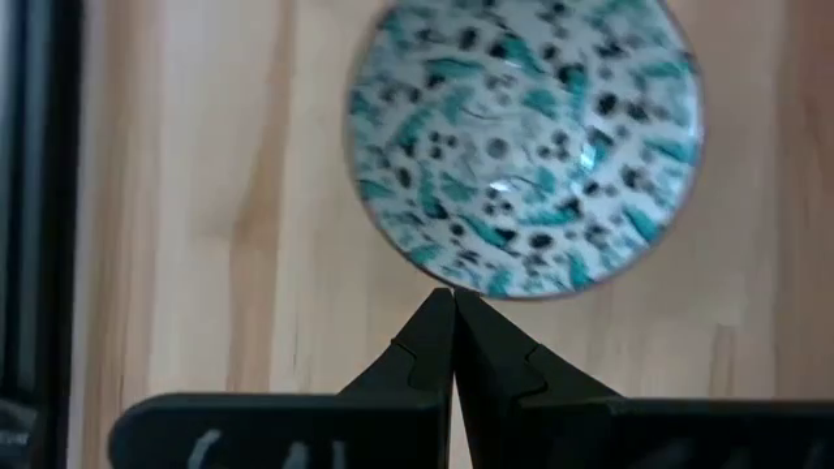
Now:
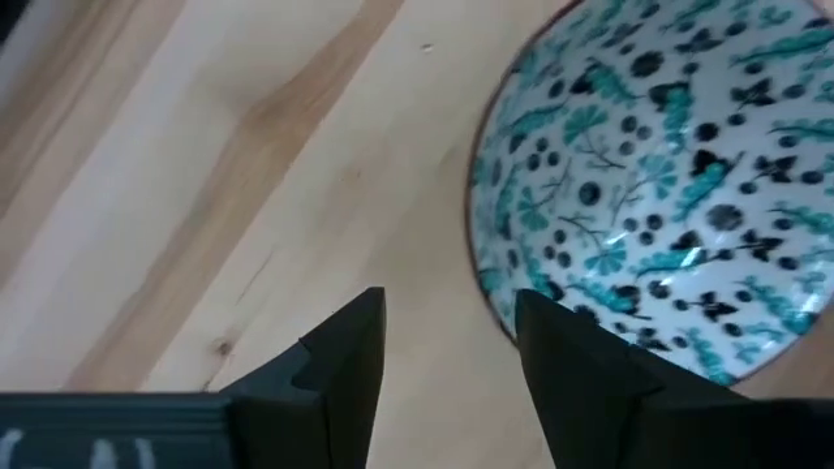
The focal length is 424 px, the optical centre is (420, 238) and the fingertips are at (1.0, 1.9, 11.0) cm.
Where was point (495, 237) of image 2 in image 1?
[430, 222]
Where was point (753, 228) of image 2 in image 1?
[626, 99]
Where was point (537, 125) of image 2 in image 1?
[419, 126]
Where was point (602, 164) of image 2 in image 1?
[492, 122]
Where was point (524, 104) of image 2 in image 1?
[393, 120]
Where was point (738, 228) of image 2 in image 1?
[616, 105]
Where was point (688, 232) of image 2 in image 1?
[587, 129]
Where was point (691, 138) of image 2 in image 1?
[543, 63]
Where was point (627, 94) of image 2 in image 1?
[472, 64]
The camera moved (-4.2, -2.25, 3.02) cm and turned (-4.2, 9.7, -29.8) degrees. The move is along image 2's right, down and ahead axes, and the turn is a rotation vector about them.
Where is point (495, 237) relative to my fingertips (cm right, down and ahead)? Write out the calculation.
In image 1: (430, 222)
Lens distortion: small
With the camera's turn undone = (430, 222) rotated by (4.2, -9.7, 29.8) degrees = (376, 181)
Disparity in x = 376 - 495 = -119 px
Pixels from centre = 376 - 420 = -44 px
Depth = (focal length · move right - pixels from centre · move ahead) / disparity = (424 · (-4.2) - (-44) · 3.02) / (-119) = (-1780.8 - (-132.88)) / (-119) = -1647.92 / (-119) = 13.8 cm
Right of the camera = (x - centre x) · depth / focal length = (495 - 420) · 13.8 / 424 = 2.4 cm
Down from the camera = (y - centre y) · depth / focal length = (237 - 238) · 13.8 / 424 = 0.0 cm
From the fingertips = (right, down, depth) - fingertips = (2.4, 0.0, 13.8) - (1.0, 1.9, 11.0) = (1.4, -1.9, 2.8) cm
Is that point where the fingertips would close? no
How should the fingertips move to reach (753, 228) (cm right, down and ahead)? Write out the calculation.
In image 1: (626, 99)
Lens distortion: small
With the camera's turn undone = (626, 99) rotated by (4.2, -9.7, 29.8) degrees = (594, 174)
Disparity in x = 594 - 753 = -159 px
Pixels from centre = 594 - 420 = 174 px
Depth = (focal length · move right - pixels from centre · move ahead) / disparity = (424 · (-4.2) - 174 · 3.02) / (-159) = (-1780.8 - 525.48) / (-159) = -2306.28 / (-159) = 14.5 cm
Right of the camera ≈ 11.6 cm
Down from the camera ≈ -0.3 cm
From the fingertips = (right, down, depth) - fingertips = (11.6, -0.3, 14.5) - (1.0, 1.9, 11.0) = (10.6, -2.2, 3.5) cm
Is that point where the fingertips would close? no
